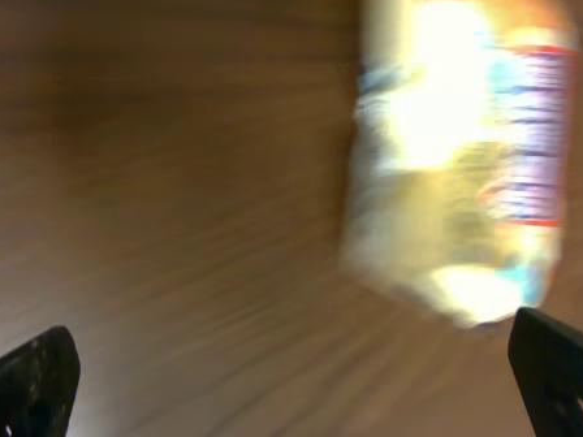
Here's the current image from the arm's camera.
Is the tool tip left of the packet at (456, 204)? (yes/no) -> Yes
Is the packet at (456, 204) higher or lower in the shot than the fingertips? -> Higher.
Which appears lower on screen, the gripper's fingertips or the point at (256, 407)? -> The point at (256, 407).
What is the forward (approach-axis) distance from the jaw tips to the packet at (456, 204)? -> 10.7 cm forward.
